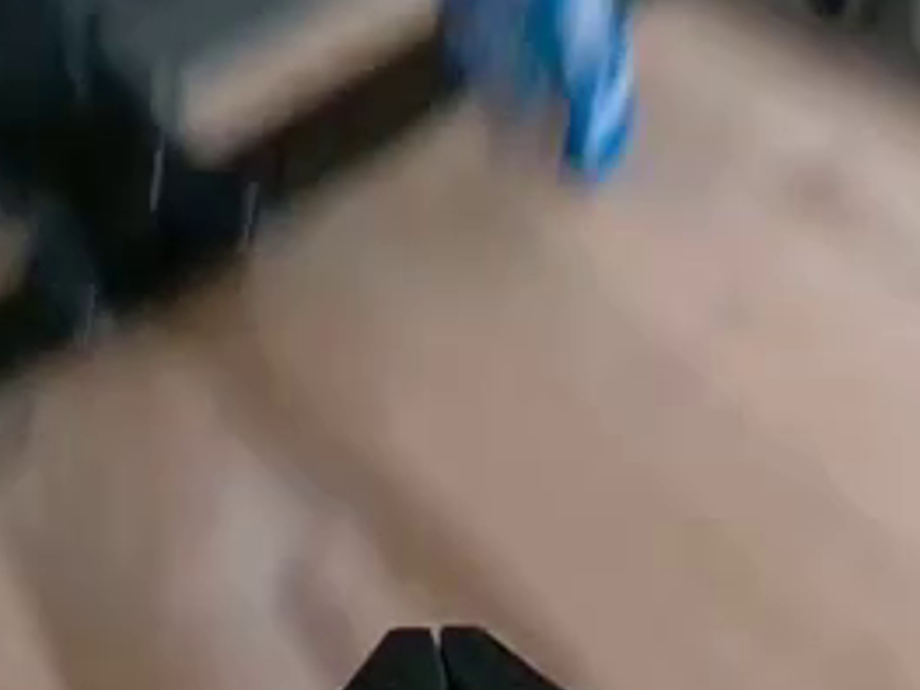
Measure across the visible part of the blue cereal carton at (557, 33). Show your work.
True span ≈ 9.0 cm
Opposite edges: (448, 46), (625, 26)
Span in pixels = √((625 − 448)² + (46 − 26)²) = 178 px
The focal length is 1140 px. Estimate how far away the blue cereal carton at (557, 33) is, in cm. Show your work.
Distance from the camera = focal length × true span ÷ span in pixels = 1140 × 9.0 ÷ 178 = 57.6 cm
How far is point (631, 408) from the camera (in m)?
0.514
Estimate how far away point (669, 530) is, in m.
0.470
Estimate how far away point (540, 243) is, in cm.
59.6
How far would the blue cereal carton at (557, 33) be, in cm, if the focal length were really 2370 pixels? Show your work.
Distance from the camera = focal length × true span ÷ span in pixels = 2370 × 9.0 ÷ 178 = 119.8 cm
